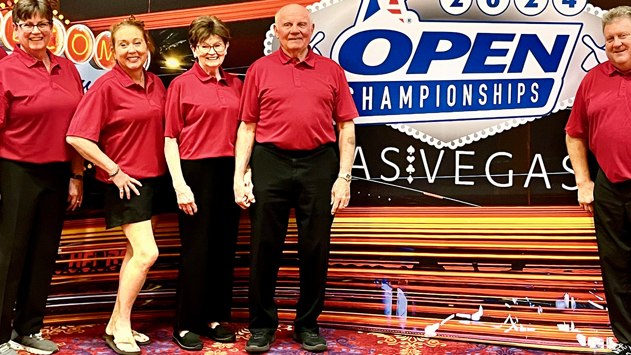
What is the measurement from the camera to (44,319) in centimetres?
433

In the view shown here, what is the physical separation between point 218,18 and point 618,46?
2.19 metres

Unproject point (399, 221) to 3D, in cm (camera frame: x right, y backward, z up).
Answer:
(47, -401, -24)

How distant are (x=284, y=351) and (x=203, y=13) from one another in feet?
6.51

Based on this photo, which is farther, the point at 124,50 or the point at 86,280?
the point at 86,280

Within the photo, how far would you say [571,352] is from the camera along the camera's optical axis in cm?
368

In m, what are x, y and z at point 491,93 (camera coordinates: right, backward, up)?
(0.96, -3.83, 0.45)

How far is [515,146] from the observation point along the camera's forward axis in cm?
381

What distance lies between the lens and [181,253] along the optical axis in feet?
12.6

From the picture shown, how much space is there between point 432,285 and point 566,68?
1380 mm

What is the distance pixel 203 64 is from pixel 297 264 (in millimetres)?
1264

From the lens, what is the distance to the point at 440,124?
3920mm

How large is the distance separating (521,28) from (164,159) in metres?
2.02

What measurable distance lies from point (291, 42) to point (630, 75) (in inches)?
65.2

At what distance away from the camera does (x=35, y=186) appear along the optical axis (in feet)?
11.7

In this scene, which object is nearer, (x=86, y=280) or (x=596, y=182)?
(x=596, y=182)

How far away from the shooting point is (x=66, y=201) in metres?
3.74

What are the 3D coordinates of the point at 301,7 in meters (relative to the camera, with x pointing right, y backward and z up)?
(-0.07, -3.65, 0.87)

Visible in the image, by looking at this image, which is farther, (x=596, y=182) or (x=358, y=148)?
(x=358, y=148)

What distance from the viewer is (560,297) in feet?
12.3

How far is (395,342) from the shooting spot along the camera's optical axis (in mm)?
3895
